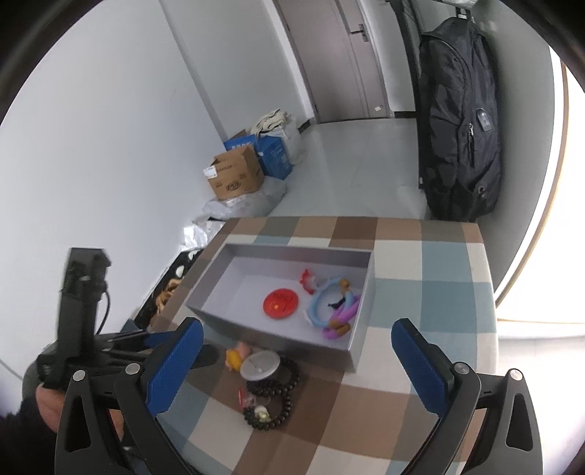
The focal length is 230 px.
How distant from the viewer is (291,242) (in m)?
0.34

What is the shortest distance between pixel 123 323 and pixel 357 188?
1.38 metres

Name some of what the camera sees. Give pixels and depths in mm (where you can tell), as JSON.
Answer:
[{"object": "black backpack", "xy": [460, 128], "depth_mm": 259}, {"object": "table", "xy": [431, 293], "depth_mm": 210}, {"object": "grey open box", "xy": [357, 349]}, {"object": "white round disc", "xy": [258, 366], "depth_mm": 197}, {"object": "dark bead bracelet", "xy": [278, 399]}, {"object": "small red charm", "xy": [306, 281], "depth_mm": 249}]

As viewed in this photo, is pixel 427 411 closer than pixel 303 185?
Yes

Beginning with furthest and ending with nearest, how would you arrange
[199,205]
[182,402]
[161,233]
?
[199,205] → [161,233] → [182,402]

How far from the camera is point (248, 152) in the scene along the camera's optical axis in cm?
109.2

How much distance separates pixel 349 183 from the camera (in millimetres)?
1201

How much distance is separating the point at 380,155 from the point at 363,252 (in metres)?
1.42

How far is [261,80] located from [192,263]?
62.43 inches

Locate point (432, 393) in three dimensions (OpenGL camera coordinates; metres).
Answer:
(0.049, -0.051, -0.060)

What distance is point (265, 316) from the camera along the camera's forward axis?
0.26m

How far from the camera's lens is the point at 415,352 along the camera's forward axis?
78 mm

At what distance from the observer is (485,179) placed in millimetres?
289

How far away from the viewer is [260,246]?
0.25 meters

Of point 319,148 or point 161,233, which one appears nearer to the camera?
point 161,233

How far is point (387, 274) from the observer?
247 millimetres

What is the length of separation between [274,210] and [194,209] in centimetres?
45.2

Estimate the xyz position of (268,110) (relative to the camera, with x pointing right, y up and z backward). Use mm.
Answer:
(-259, 1215, -1622)
